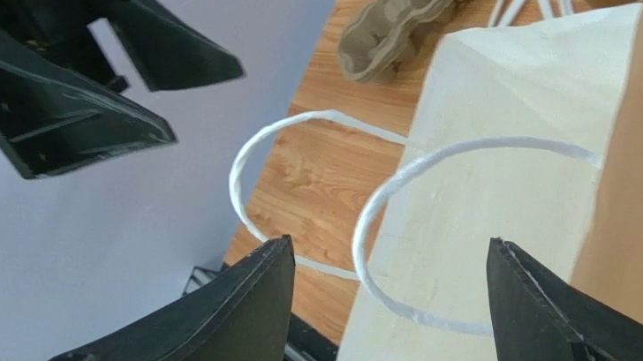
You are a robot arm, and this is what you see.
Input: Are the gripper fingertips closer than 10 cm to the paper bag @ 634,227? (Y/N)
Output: N
